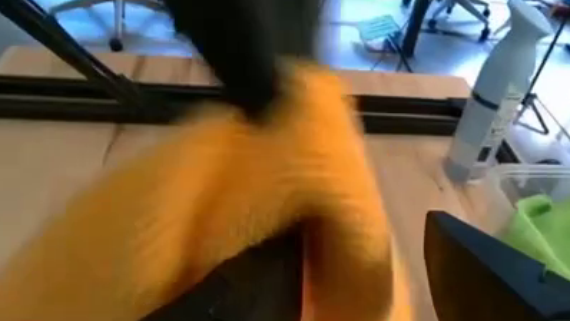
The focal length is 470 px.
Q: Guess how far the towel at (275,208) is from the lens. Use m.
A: 0.088
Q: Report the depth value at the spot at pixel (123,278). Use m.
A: 0.087
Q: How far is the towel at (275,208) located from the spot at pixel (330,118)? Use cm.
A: 2.0
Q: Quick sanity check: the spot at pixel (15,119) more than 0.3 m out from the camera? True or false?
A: true
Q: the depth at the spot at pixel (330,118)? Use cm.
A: 8.8
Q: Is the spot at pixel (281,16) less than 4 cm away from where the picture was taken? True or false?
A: false
